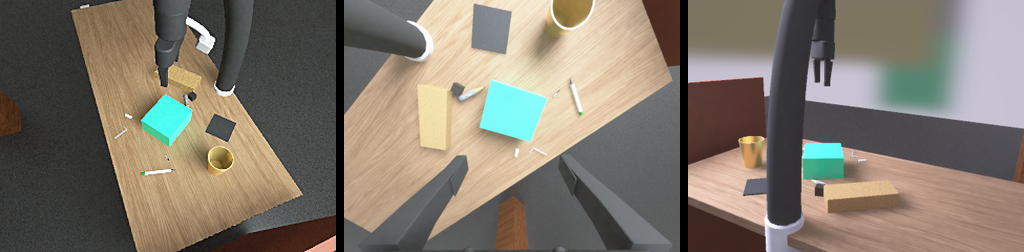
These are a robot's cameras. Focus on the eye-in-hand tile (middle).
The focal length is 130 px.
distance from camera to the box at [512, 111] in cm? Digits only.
34.1
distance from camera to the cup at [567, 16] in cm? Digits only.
32.3
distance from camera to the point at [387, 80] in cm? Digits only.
38.4
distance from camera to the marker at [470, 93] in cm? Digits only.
37.9
